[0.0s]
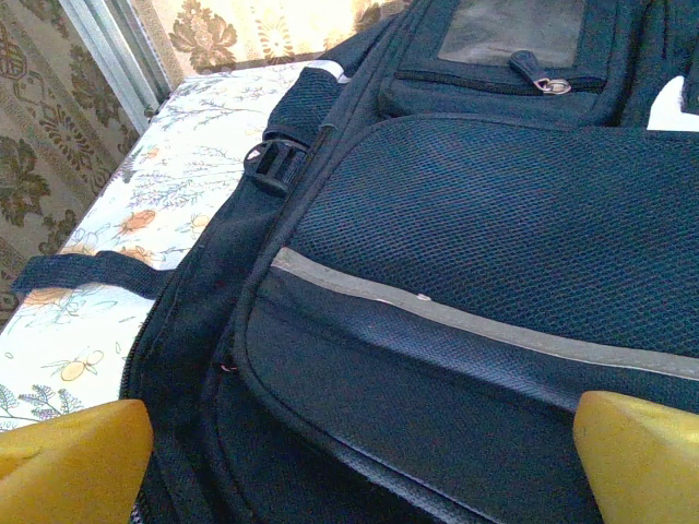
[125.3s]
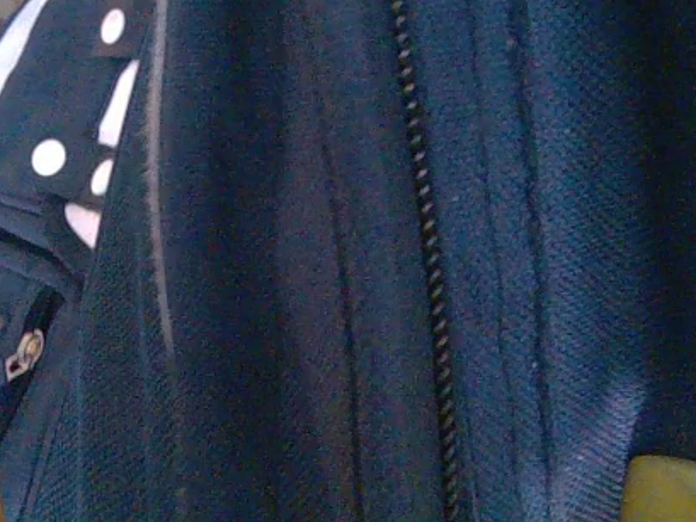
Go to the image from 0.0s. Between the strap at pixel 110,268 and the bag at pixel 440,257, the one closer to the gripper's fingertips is the bag.
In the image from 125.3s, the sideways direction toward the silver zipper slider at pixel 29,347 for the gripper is left.
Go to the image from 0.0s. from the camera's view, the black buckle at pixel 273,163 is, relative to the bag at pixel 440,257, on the left.
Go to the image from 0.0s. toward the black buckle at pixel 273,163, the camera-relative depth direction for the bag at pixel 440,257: farther
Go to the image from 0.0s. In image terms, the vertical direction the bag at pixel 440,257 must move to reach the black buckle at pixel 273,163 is up.
